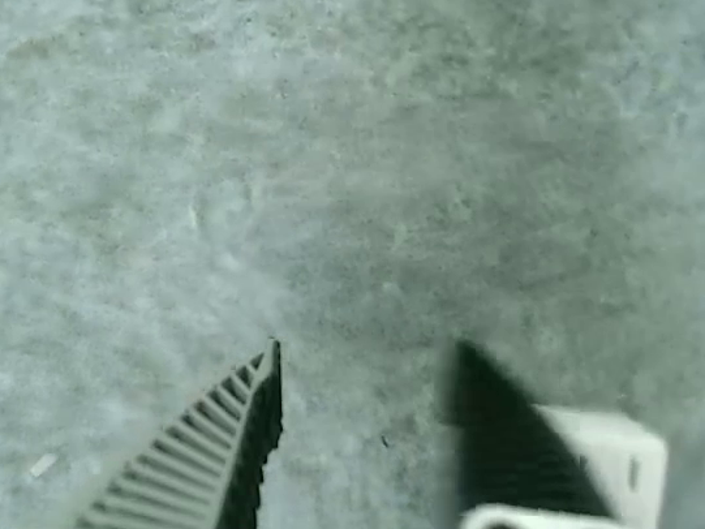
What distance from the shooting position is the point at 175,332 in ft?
0.446

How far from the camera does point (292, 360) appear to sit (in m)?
0.136

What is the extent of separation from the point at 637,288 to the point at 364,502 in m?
0.080

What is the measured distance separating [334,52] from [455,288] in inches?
2.32

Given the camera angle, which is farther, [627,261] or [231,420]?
[627,261]

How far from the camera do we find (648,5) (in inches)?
4.99

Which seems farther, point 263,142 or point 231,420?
point 263,142

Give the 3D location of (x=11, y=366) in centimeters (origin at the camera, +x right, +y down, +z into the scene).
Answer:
(-8.0, 2.4, 13.8)

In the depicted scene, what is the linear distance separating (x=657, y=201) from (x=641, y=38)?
0.035 m

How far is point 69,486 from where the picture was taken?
142 millimetres

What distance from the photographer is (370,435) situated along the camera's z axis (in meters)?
0.139

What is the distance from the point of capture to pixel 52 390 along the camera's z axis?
13.9cm

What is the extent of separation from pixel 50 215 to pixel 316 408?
0.075 m

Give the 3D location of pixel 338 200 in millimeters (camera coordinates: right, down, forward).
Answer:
(-3, -15, 133)

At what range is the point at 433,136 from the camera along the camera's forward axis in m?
0.131

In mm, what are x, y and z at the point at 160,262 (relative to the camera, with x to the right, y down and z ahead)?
(-44, 0, 134)

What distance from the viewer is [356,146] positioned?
0.132m

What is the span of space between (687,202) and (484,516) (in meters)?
0.089

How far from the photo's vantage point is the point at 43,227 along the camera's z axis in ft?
0.440

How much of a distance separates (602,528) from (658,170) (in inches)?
3.25
